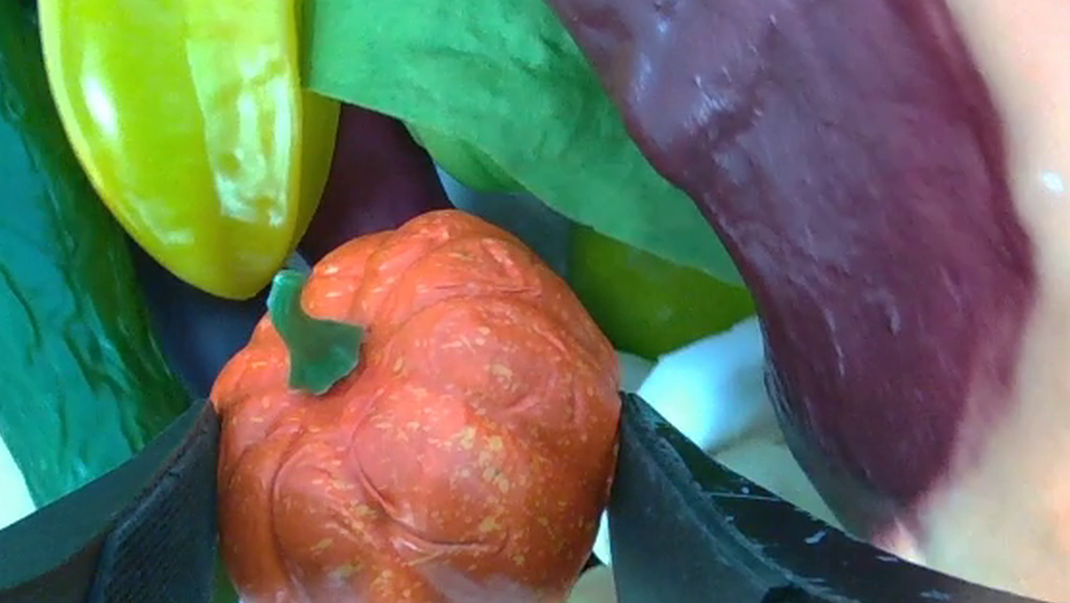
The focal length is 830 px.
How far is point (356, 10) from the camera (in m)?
0.16
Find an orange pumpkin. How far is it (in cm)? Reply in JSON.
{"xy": [418, 390], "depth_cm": 12.1}
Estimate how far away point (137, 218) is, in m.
0.16
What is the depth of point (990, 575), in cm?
10.4
